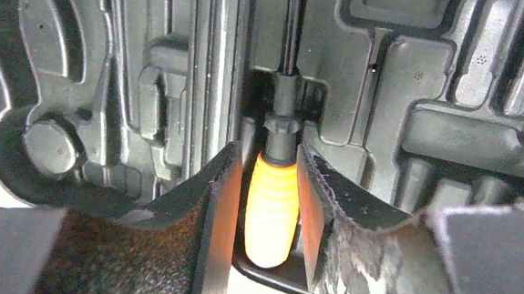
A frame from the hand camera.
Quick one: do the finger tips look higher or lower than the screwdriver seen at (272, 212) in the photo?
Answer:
higher
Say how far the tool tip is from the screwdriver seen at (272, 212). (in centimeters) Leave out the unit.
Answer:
3.4
